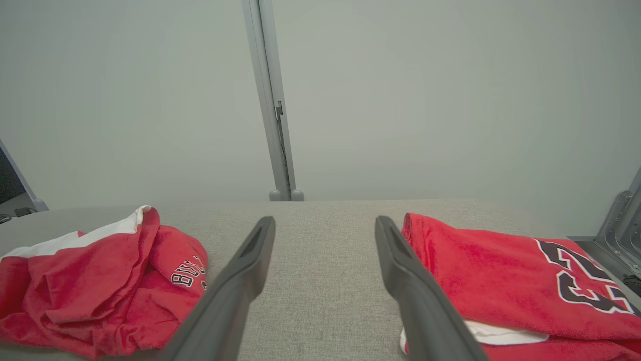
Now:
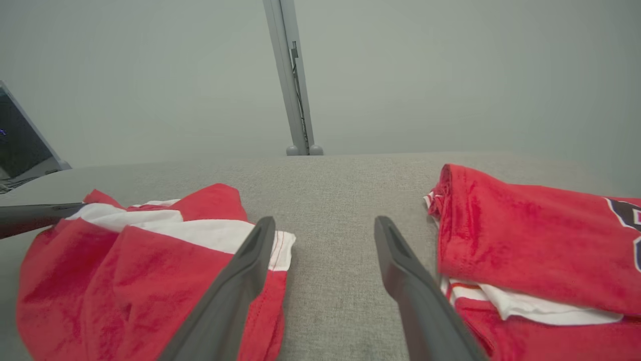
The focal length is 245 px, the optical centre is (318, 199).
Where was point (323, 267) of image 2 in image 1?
[305, 304]
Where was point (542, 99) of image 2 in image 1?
[492, 152]
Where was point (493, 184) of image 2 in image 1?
[445, 229]
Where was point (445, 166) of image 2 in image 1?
[407, 214]
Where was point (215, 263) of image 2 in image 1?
hidden
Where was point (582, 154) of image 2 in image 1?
[532, 199]
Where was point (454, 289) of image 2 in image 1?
hidden
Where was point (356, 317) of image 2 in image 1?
[334, 347]
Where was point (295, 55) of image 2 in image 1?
[280, 112]
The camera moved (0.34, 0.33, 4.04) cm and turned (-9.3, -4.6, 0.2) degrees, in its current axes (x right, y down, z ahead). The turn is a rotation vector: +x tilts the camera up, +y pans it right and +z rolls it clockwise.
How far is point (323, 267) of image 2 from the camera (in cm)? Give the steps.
In image 1: (305, 304)
Lens distortion: small
Without the rotation = (305, 304) rotated by (9.3, 4.6, -0.2) degrees = (325, 260)
Disparity in y = 260 - 267 = -7 px, too small to triangulate
Depth ≈ 20.7 cm
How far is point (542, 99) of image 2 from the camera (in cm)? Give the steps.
In image 1: (492, 152)
Lens distortion: too large to triangulate
Depth ≈ 55.8 cm
